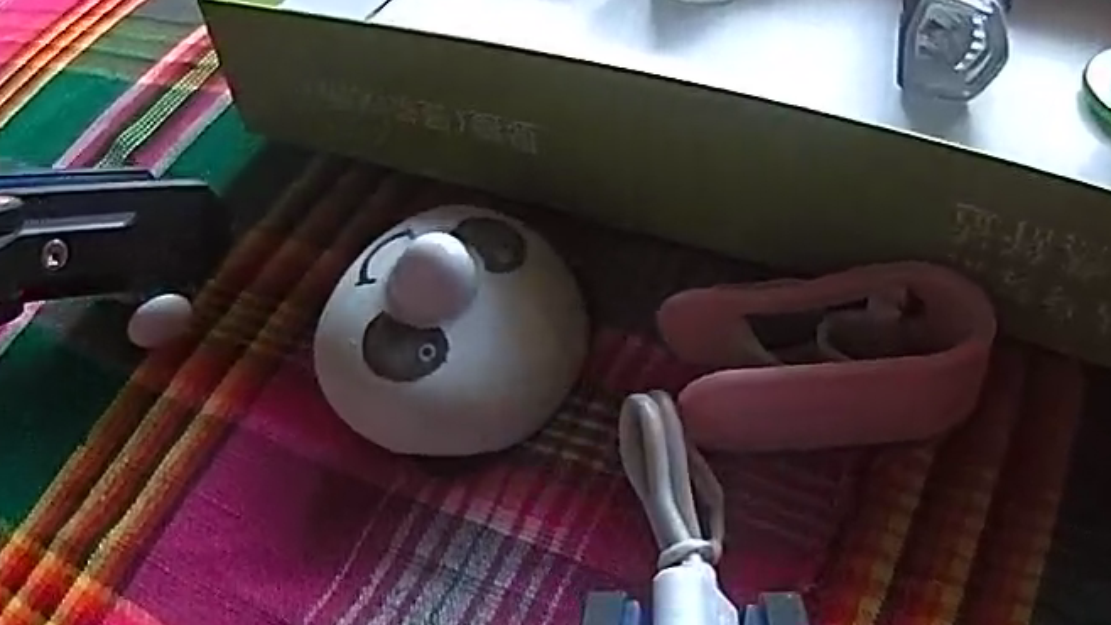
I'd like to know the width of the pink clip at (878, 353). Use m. 0.027 m
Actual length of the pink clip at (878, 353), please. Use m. 0.044 m
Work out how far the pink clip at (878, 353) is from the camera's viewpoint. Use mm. 160 mm
